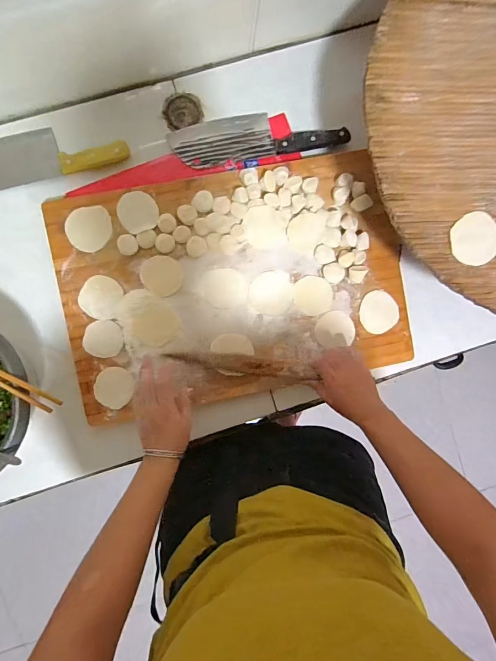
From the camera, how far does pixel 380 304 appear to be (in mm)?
611

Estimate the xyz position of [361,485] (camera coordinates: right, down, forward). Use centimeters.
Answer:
(19.4, 26.7, 60.1)

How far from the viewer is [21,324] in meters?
0.573

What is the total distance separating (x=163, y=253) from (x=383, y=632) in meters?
0.526

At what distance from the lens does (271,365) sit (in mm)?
545

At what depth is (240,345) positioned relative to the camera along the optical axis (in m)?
0.583

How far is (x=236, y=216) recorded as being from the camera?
1.894 ft

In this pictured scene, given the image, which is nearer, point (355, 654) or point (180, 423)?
point (355, 654)

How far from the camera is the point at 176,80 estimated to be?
1.978 feet

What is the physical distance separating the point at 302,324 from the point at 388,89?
0.339 metres

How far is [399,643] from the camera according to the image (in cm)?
21.9

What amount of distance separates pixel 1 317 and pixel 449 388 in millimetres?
1483

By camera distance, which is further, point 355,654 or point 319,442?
point 319,442

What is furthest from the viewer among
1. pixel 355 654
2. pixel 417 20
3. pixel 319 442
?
pixel 319 442

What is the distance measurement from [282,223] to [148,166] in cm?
24.7

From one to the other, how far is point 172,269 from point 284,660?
1.630ft

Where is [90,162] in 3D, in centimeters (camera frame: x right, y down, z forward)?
(-26.1, -27.7, 57.3)

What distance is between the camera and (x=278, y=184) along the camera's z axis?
58.1cm

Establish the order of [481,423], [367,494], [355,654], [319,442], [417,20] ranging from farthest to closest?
[481,423] → [319,442] → [367,494] → [417,20] → [355,654]

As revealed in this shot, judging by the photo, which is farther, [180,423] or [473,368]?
[473,368]

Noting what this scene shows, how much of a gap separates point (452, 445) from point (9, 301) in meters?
1.401

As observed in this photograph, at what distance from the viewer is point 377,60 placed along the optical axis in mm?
466

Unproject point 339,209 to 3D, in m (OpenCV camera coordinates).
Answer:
(0.149, -0.199, 0.587)
